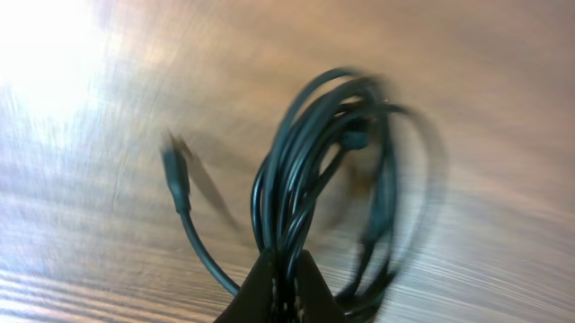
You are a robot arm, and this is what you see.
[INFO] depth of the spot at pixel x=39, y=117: 15.3 cm
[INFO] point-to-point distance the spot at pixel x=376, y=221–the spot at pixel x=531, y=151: 15.2 cm
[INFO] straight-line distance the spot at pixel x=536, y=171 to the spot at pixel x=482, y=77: 9.4 cm
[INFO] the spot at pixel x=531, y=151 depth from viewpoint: 23.8 cm
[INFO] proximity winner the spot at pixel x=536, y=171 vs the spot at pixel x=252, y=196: the spot at pixel x=252, y=196
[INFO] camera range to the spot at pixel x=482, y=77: 22.4 cm
